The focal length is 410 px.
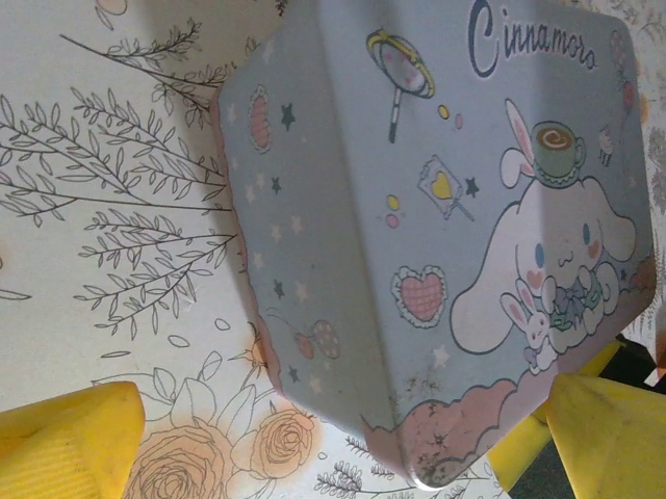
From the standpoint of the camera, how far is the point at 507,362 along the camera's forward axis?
4.55 inches

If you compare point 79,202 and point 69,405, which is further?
point 79,202

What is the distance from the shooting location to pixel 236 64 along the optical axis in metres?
0.15

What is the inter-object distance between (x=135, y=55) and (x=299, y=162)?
7.5cm

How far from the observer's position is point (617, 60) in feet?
0.54

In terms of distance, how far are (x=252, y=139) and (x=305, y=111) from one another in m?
0.03

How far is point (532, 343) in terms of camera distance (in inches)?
4.89

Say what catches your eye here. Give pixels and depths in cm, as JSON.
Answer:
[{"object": "tin box", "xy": [437, 261], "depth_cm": 10.0}]

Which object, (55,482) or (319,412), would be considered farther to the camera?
(319,412)

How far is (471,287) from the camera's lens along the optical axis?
10.8cm

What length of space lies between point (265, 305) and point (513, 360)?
0.08 meters

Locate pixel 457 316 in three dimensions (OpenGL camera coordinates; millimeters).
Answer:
(31, -17, -103)

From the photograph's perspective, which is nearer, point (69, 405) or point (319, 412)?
point (69, 405)

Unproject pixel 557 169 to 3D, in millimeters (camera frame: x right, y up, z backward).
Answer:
(75, 27, -136)

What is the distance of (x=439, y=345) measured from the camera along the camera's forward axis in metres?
0.10

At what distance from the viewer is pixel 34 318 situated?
0.373ft

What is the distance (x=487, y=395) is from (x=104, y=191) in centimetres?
12.8

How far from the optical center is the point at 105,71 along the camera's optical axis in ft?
0.41
